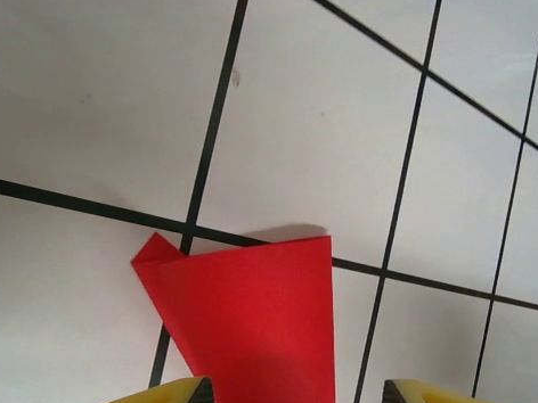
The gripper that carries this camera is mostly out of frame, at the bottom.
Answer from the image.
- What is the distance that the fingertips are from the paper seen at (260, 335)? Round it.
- approx. 3 in
